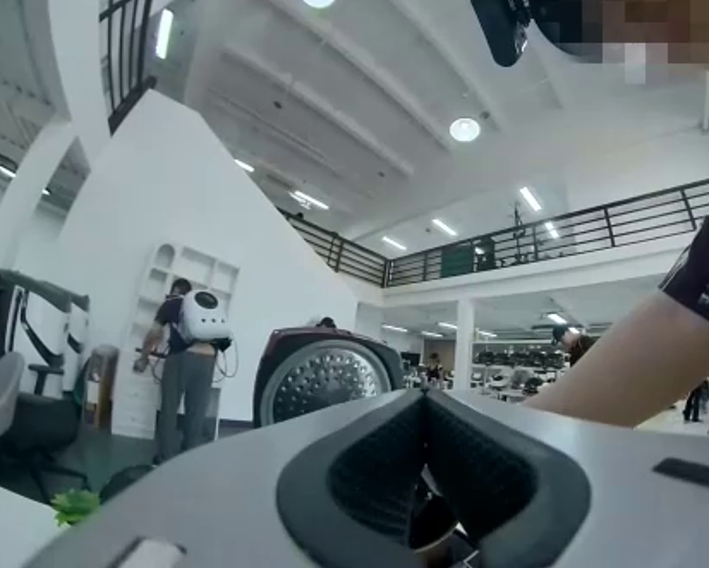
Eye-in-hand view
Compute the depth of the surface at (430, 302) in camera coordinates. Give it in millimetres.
5367 millimetres.
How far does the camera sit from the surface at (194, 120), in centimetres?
308.4 centimetres.
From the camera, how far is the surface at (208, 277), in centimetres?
301.5 centimetres.
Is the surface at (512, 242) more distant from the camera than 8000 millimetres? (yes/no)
No.
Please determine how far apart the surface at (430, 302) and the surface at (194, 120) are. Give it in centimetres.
520.0 centimetres.
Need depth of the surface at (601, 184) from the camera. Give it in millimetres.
3287 millimetres.
